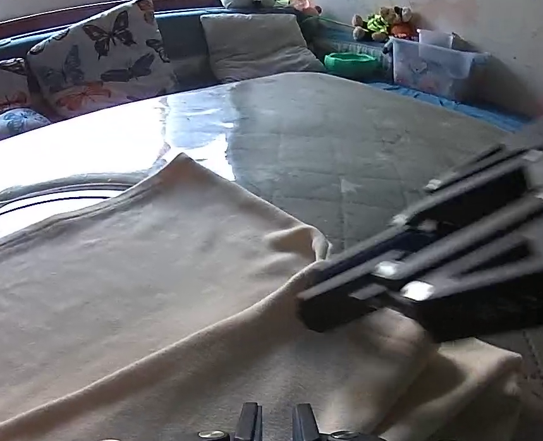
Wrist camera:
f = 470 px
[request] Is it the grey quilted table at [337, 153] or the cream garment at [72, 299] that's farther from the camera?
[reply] the grey quilted table
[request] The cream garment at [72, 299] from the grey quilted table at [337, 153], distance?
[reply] ~29.6 centimeters
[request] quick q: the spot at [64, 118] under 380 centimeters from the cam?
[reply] yes
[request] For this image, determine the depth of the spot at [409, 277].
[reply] ~15.7 centimeters
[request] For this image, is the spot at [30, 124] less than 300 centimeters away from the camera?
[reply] yes
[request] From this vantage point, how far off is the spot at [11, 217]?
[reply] ~34.9 centimeters
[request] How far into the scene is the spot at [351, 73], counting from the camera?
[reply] ~231.6 centimeters
